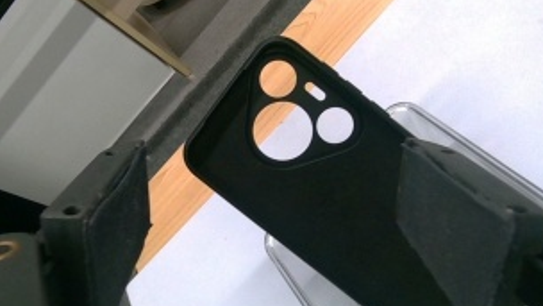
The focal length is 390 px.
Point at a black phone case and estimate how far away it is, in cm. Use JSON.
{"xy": [318, 197], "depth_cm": 18.9}
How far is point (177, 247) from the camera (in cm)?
33.2
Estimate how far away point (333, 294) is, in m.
0.238
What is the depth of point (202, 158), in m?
0.190
